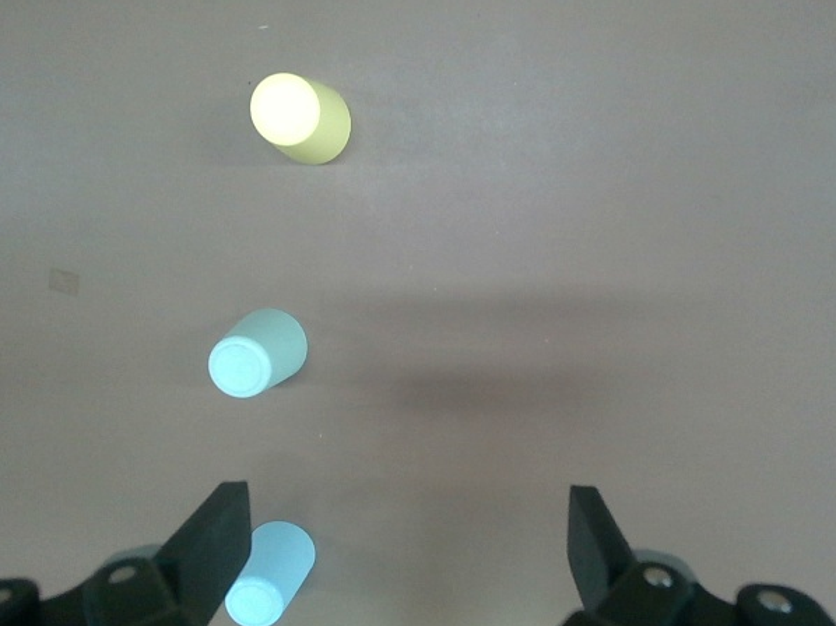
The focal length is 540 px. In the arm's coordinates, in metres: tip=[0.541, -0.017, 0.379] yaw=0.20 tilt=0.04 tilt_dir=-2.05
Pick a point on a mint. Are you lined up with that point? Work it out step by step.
Mint: at (256, 352)
Where the gripper would land: (446, 303)
Error right in the picture ≈ -0.163 m
Error up in the picture ≈ -0.028 m
Picture right, in the arm's axes = (cos(yaw), sin(yaw)) = (cos(0.20), sin(0.20)) = (0.980, 0.199)
Picture up, in the arm's axes = (-sin(yaw), cos(yaw)) = (-0.199, 0.980)
Move = error right · picture right + error up · picture up = -0.163 · (0.980, 0.199) + (-0.028) · (-0.199, 0.980) = (-0.154, -0.060) m
Goal = tip + move = (0.541, -0.017) + (-0.154, -0.060) = (0.387, -0.077) m
Distance to move = √((-0.154)² + (-0.060)²) = 0.165 m
Lined up (within 0.02 m)? 0.165 ≥ 0.02, so no
